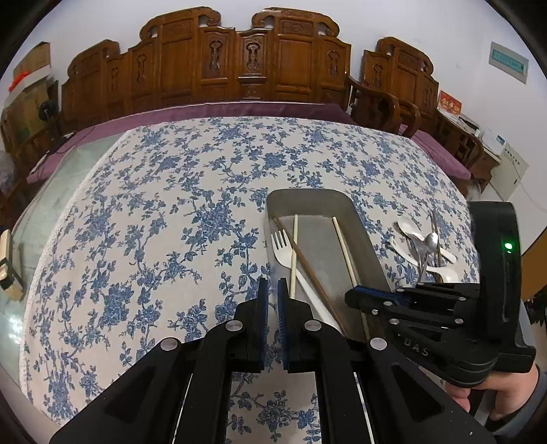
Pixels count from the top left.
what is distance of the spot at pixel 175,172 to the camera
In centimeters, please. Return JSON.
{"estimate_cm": 38.1}
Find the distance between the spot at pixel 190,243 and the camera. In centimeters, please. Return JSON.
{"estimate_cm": 27.8}
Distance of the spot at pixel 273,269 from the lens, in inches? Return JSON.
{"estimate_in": 10.4}
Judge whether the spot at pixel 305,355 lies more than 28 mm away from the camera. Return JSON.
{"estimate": true}
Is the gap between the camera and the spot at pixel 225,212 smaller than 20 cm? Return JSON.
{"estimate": false}
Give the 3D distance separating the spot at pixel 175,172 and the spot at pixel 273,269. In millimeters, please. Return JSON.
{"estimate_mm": 284}
